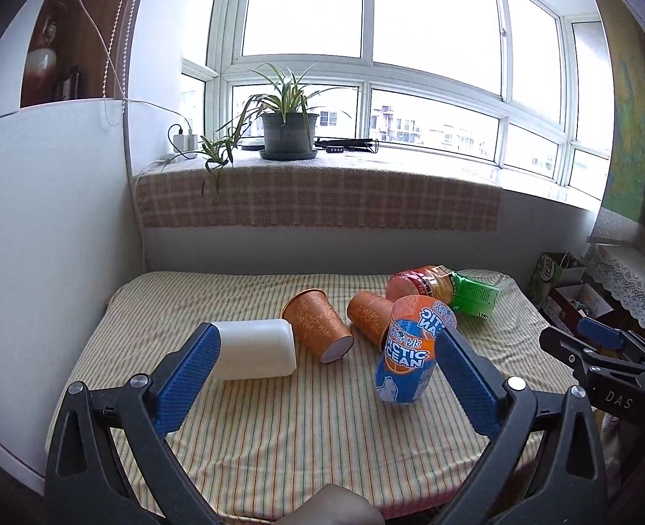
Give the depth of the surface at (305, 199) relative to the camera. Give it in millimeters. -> 540 millimeters
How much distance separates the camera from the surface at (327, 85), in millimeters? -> 1040 millimeters
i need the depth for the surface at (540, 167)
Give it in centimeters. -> 128.5 centimeters
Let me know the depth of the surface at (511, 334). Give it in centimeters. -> 35.2 centimeters
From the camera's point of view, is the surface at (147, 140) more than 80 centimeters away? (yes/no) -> no
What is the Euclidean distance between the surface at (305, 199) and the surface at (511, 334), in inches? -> 19.1 inches
